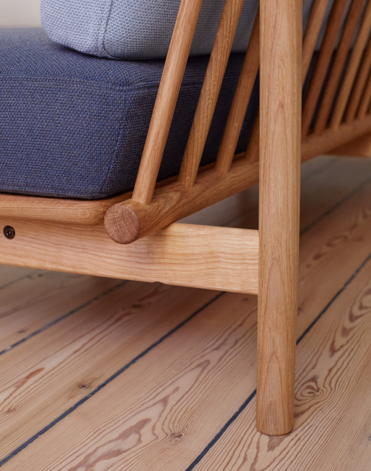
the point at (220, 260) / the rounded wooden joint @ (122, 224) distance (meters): 0.13
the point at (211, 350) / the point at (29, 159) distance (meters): 0.39
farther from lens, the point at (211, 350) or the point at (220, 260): point at (211, 350)
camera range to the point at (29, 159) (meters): 0.92
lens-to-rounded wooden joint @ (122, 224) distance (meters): 0.88
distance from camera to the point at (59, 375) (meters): 1.07
